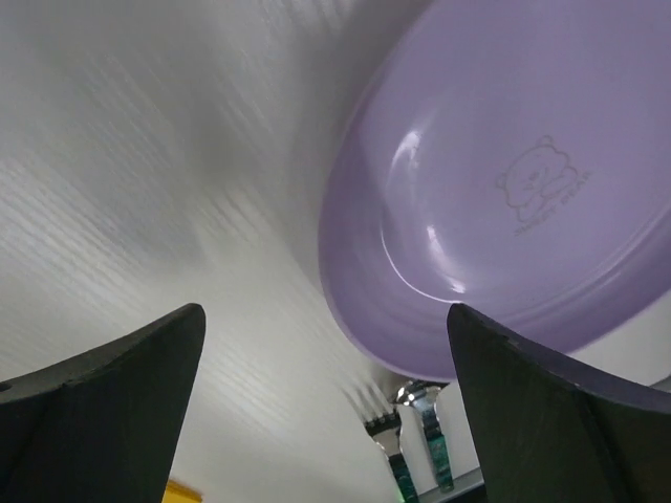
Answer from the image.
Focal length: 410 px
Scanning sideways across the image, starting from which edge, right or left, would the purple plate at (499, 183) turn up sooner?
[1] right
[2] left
1
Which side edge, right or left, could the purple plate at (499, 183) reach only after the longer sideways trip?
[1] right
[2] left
2
